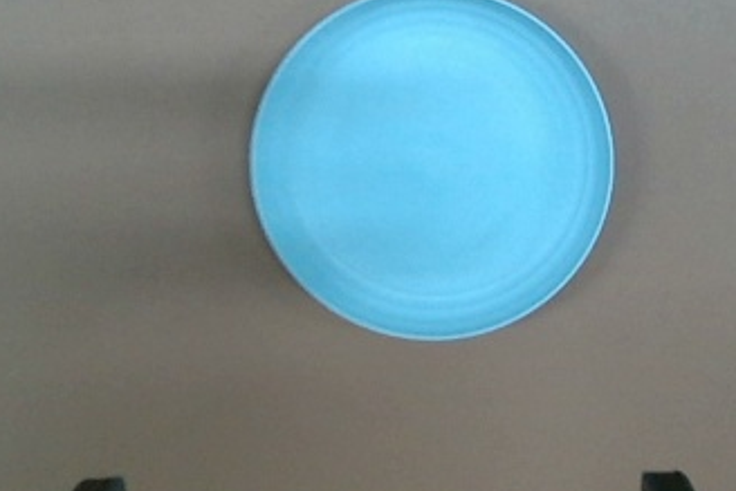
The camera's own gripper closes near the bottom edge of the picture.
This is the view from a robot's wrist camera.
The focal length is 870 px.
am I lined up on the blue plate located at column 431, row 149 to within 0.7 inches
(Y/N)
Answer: N
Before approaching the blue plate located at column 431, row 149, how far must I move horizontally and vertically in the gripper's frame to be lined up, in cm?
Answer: Move the gripper 0.6 centimeters right and 3.3 centimeters up.
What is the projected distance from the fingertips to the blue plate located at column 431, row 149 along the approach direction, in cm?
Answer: That'd be 33.5 centimeters.
